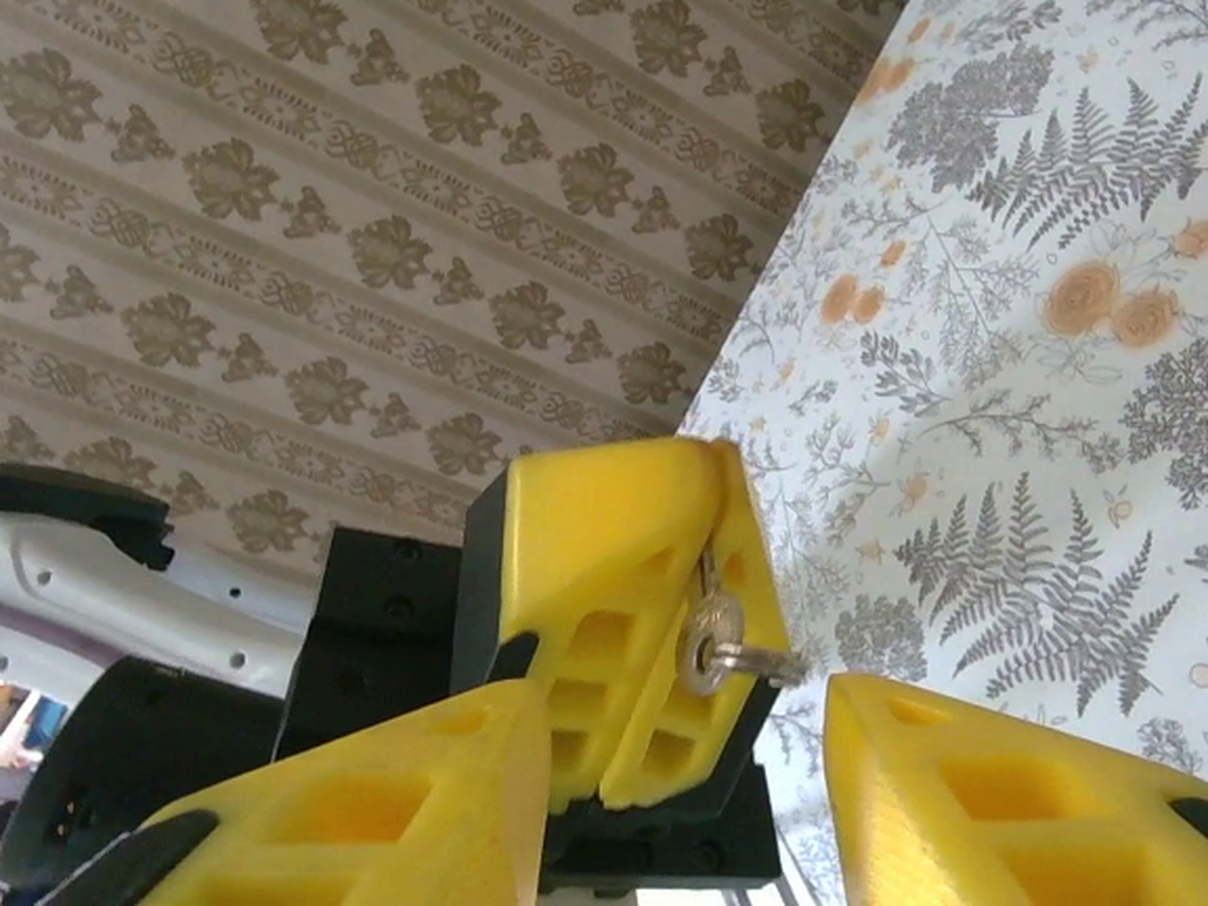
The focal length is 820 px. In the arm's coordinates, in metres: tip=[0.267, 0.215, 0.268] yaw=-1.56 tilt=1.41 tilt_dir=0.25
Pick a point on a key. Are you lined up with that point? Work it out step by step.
Key: pixel (712, 642)
Going straight down, the gripper lands: right of the image
Error right in the image ≈ -0.018 m
Error up in the image ≈ 0.024 m
Image right, in the arm's axes = (cos(yaw), sin(yaw)) = (cos(-1.56), sin(-1.56)) = (0.011, -1.000)
Image up, in the arm's axes = (-sin(yaw), cos(yaw)) = (1.000, 0.011)
Move = error right × image right + error up × image up = -0.018 × (0.011, -1.000) + 0.024 × (1.000, 0.011) = (0.024, 0.018) m
Goal = tip + move = (0.267, 0.215) + (0.024, 0.018) = (0.291, 0.233) m
Distance to move = √(0.024² + 0.018²) = 0.030 m
Lined up (within 0.02 m)? 0.030 ≥ 0.02, so no
